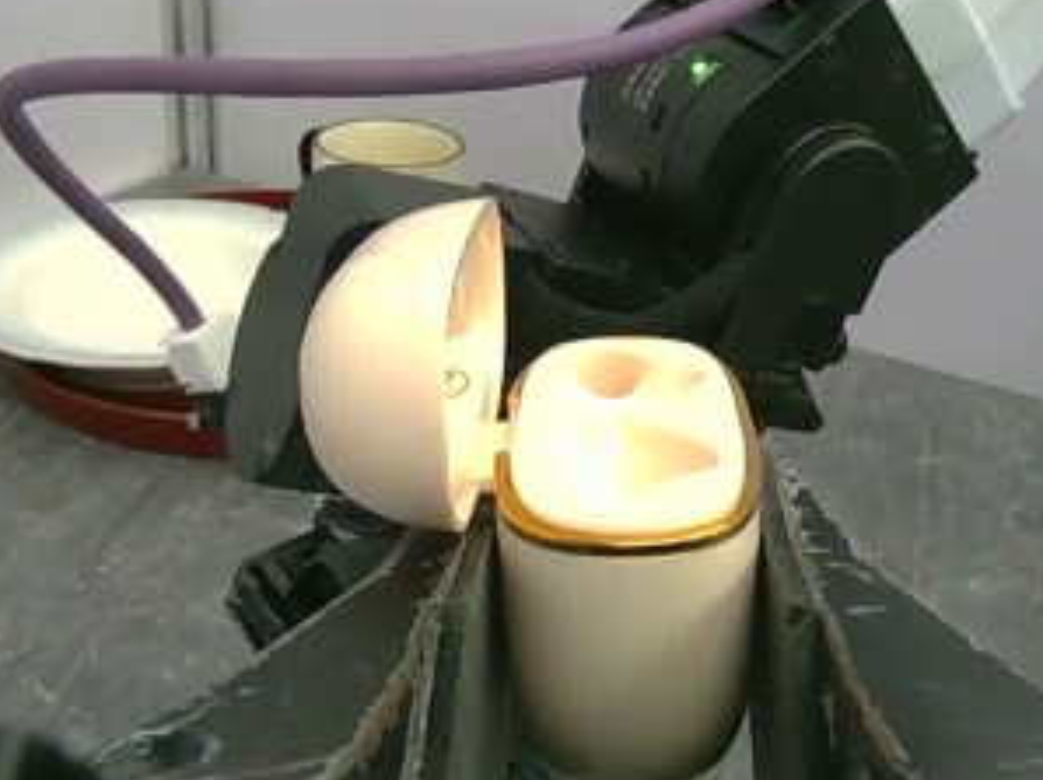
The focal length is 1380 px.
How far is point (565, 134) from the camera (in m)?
0.906
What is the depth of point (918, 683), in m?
0.089
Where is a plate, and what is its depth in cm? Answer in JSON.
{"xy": [47, 295], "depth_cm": 73.6}
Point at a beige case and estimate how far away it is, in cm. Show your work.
Location: (621, 470)
Endpoints: (379, 231), (744, 704)
Span in the image = √((744 - 379)² + (704 - 231)²) = 597 px
Real span ≈ 5.5 cm
Depth = focal length × real span / span in the image = 1380 × 5.5 / 597 = 12.7 cm
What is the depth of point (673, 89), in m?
0.295
